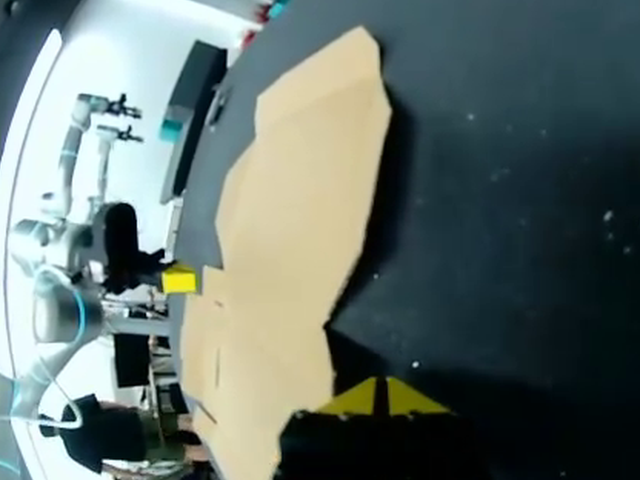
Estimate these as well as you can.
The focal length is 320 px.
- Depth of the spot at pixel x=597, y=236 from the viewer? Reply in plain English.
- It's about 2.5 in away.
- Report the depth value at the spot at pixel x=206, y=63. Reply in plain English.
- It's roughly 47.5 in from the lens.
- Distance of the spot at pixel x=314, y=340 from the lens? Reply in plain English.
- 6.5 in.
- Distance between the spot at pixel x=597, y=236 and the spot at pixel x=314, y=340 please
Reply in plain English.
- My estimate is 5.5 in.
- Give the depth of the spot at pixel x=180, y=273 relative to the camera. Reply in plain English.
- 13.8 in.
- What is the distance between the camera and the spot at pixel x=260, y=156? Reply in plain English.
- Its depth is about 11.5 in.
